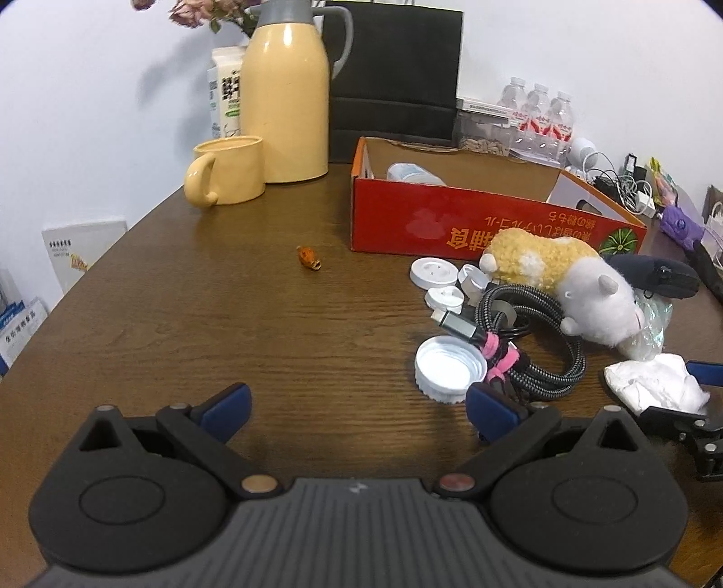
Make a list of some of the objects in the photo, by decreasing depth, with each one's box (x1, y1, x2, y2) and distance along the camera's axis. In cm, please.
clear plastic water bottle: [543, 92, 574, 143], 59.1 cm
clear plastic water bottle: [520, 84, 550, 134], 59.1 cm
clear plastic water bottle: [497, 77, 526, 128], 58.1 cm
clear plastic container: [454, 110, 517, 156], 55.3 cm
white milk carton: [207, 46, 245, 138], 43.2 cm
yellow mug: [183, 136, 265, 208], 37.7 cm
small orange brown object: [297, 246, 321, 270], 28.2 cm
white plastic bottle cap: [410, 257, 458, 290], 26.7 cm
red cardboard box: [351, 138, 647, 260], 26.4 cm
white plastic bottle cap: [425, 286, 464, 314], 24.0 cm
white plastic bottle cap: [458, 264, 490, 306], 23.2 cm
white plastic bottle cap: [415, 336, 487, 404], 17.9 cm
plush dog toy: [479, 228, 644, 347], 16.9 cm

